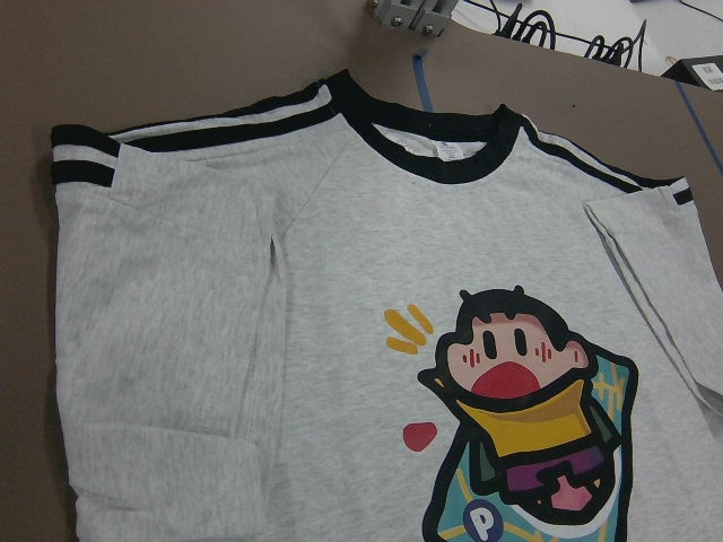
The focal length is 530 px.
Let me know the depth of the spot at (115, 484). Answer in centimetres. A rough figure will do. 24 centimetres
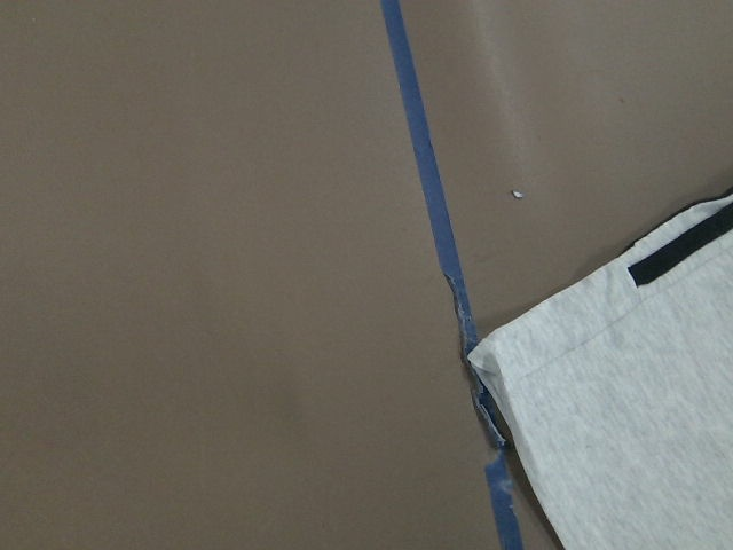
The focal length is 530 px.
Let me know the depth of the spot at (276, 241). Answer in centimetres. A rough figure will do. 25 centimetres
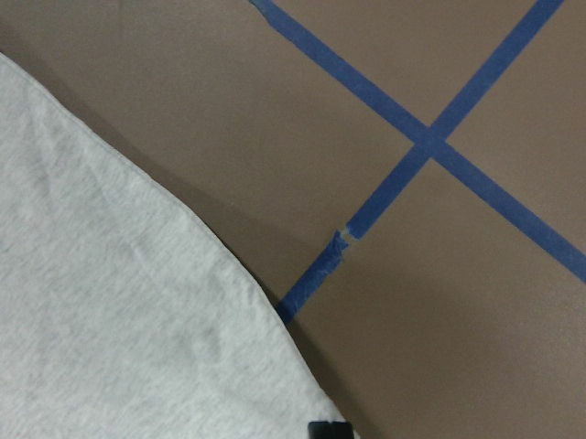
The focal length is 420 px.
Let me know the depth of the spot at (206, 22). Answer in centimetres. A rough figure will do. 22 centimetres
